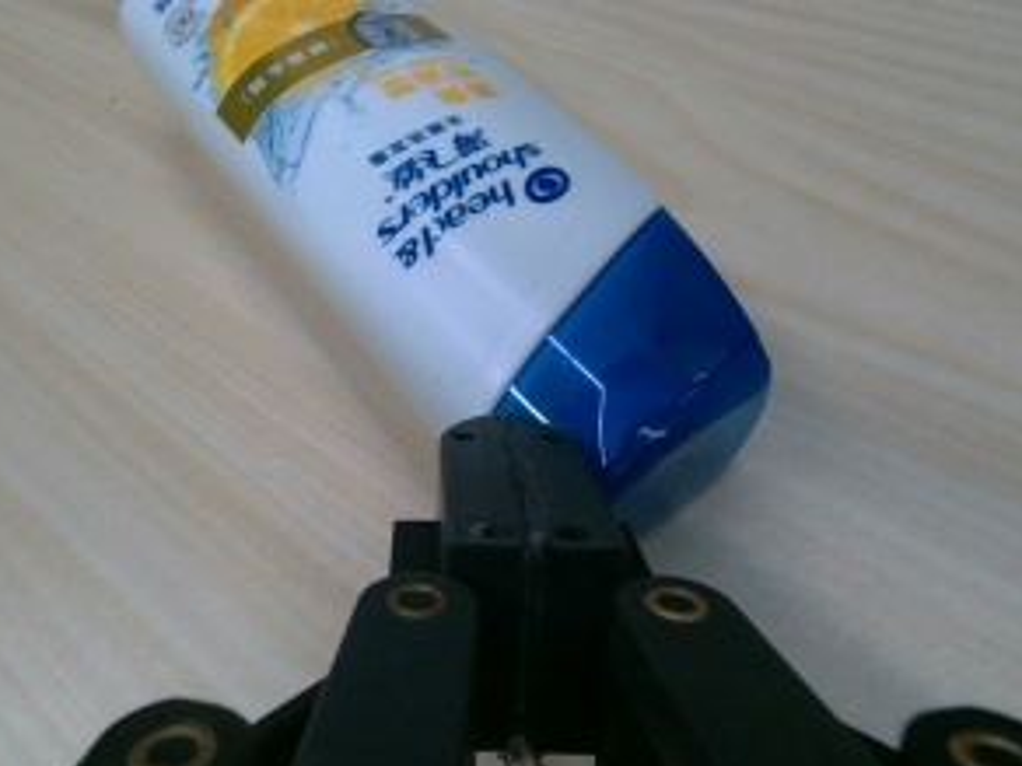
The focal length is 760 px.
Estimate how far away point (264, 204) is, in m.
0.146
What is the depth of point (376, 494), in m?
0.142
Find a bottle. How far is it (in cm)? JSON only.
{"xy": [537, 306], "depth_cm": 11.4}
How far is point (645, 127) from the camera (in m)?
0.170
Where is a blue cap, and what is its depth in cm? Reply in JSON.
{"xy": [645, 376], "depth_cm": 10.6}
